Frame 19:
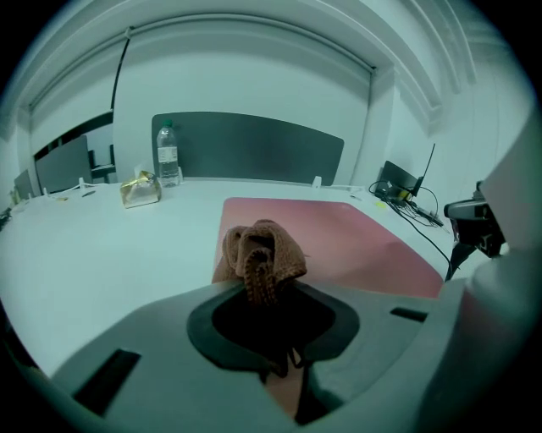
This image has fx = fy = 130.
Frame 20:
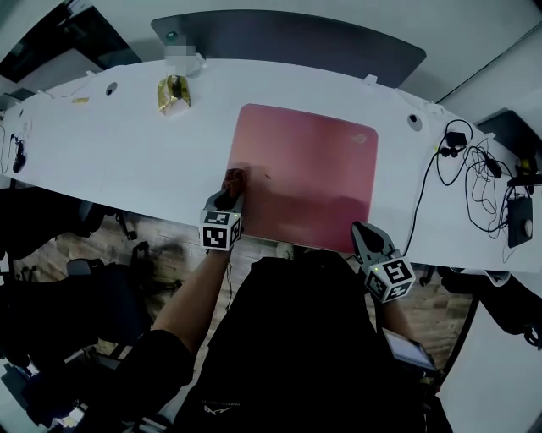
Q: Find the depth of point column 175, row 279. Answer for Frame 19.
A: 12.1 centimeters
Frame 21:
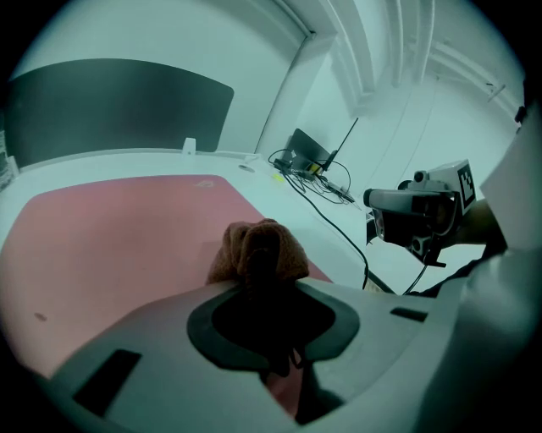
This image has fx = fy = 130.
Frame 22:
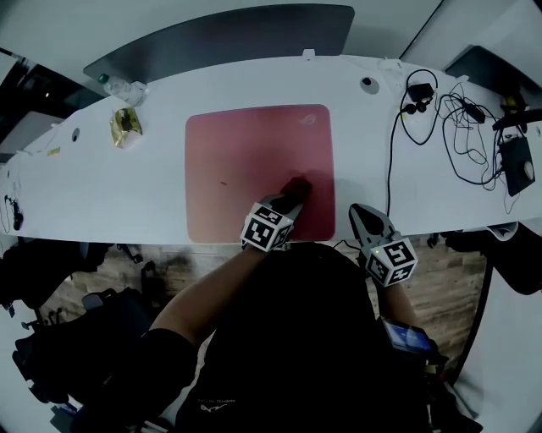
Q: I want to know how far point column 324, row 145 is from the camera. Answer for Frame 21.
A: 116.6 centimeters
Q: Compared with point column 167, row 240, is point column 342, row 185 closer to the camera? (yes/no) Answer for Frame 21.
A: No
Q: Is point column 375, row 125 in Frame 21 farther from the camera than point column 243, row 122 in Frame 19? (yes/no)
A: Yes
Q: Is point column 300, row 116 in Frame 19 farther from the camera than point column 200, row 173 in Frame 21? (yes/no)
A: Yes
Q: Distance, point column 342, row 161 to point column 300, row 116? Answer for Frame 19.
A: 45.2 centimeters
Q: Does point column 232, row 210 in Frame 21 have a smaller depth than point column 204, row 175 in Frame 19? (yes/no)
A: Yes
